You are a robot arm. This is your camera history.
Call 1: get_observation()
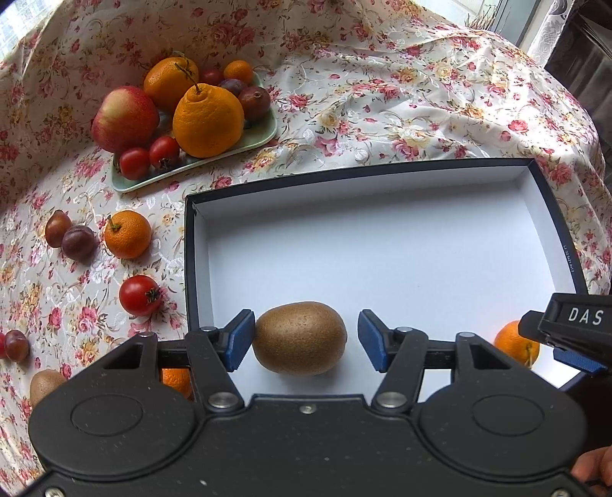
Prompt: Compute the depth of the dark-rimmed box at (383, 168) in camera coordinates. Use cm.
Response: 20.6

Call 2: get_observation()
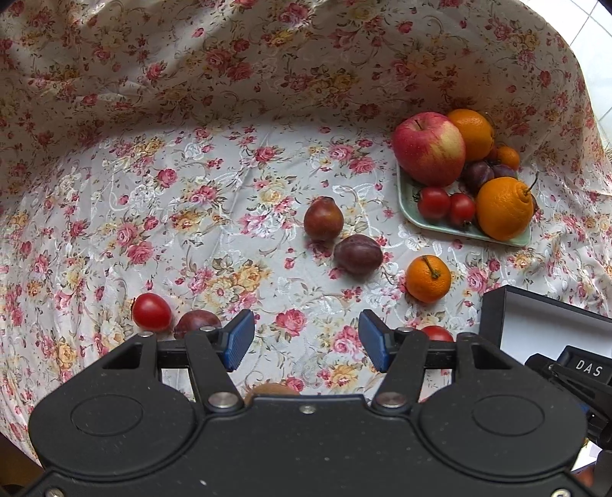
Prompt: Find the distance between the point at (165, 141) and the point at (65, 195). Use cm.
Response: 15.7

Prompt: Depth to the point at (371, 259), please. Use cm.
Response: 23.5

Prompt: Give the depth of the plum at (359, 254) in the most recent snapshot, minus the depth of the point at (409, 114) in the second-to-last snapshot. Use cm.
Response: -4.2

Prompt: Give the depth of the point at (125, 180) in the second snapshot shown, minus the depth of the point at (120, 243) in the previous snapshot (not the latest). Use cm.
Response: 7.8

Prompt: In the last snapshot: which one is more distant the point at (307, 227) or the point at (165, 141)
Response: point at (165, 141)

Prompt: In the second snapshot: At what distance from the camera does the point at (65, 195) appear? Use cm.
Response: 26.2

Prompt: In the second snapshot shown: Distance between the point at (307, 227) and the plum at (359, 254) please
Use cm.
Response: 5.0

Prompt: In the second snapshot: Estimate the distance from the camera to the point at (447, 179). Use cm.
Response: 25.3

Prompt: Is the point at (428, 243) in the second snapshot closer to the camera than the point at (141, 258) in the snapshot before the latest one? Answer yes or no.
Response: No

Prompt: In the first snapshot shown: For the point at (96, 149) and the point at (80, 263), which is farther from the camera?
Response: point at (96, 149)

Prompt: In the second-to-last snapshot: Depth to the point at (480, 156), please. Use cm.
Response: 25.2

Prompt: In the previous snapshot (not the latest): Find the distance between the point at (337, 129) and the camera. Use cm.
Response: 26.7

